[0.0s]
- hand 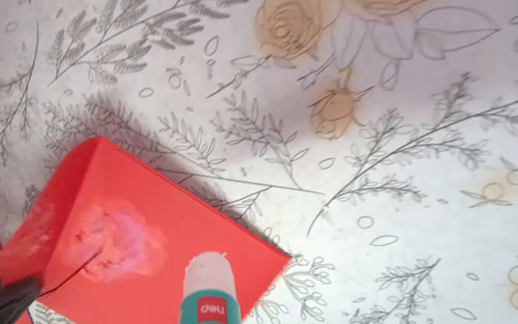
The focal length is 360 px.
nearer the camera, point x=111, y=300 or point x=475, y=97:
point x=475, y=97
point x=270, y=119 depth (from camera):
6.6 inches
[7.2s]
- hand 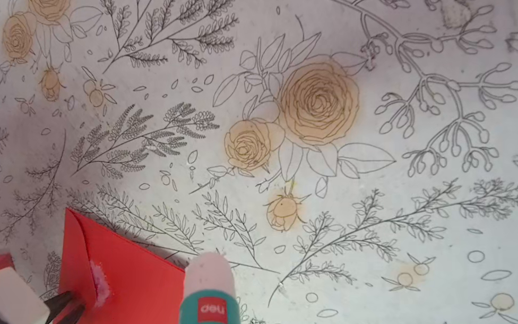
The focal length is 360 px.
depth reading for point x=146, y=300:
9.2 inches
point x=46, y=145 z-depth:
9.4 inches
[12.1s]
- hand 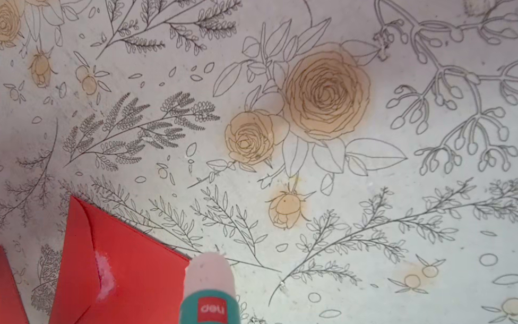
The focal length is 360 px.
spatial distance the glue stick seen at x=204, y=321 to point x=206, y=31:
5.5 inches
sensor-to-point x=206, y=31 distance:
7.4 inches
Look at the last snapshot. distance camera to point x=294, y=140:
7.4 inches
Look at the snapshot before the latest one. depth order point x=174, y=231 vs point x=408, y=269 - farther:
point x=174, y=231
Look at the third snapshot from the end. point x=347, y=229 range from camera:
6.8 inches
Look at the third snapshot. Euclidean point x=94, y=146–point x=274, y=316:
5.9 inches
